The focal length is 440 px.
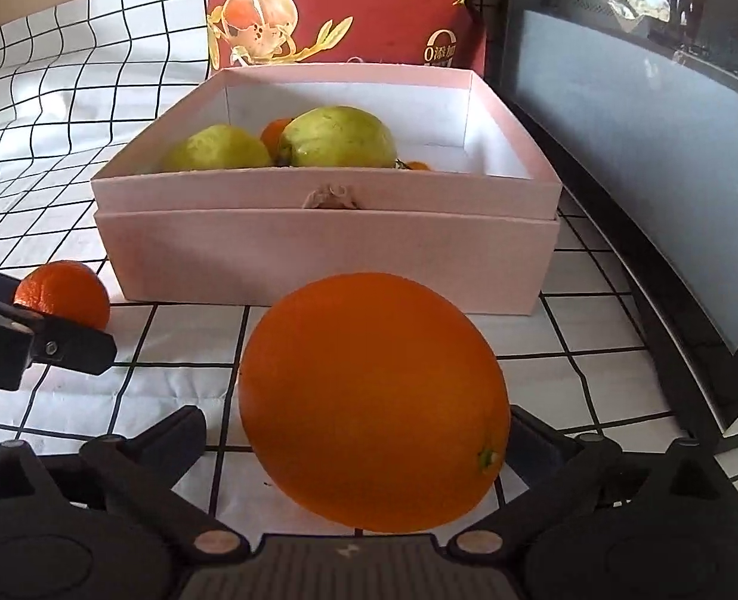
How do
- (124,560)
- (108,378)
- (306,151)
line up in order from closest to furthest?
1. (124,560)
2. (108,378)
3. (306,151)

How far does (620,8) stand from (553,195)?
248 millimetres

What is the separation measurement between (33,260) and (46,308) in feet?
0.436

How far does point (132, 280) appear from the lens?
0.191m

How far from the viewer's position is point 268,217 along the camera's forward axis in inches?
6.65

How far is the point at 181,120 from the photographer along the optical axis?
0.786ft

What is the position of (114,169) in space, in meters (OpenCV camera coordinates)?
(-0.115, -0.060, 0.174)

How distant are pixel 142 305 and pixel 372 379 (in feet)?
0.512

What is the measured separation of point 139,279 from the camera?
0.628ft

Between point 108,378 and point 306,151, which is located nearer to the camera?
point 108,378

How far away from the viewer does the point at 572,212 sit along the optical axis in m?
0.278

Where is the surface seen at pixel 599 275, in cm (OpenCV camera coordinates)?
(12.9, -1.4, 22.7)

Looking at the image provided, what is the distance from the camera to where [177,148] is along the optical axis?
0.210 m

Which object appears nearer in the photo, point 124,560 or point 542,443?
point 124,560

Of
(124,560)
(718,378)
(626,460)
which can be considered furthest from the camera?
(718,378)

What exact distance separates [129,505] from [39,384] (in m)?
0.148

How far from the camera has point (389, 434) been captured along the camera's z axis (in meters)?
0.087

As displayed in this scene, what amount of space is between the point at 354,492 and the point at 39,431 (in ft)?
0.469

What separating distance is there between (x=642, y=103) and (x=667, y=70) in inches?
1.04

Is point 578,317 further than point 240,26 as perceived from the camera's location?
No

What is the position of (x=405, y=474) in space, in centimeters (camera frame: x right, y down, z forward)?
(0.8, 3.6, 8.8)

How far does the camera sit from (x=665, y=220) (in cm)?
16.9

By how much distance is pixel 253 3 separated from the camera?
294 millimetres
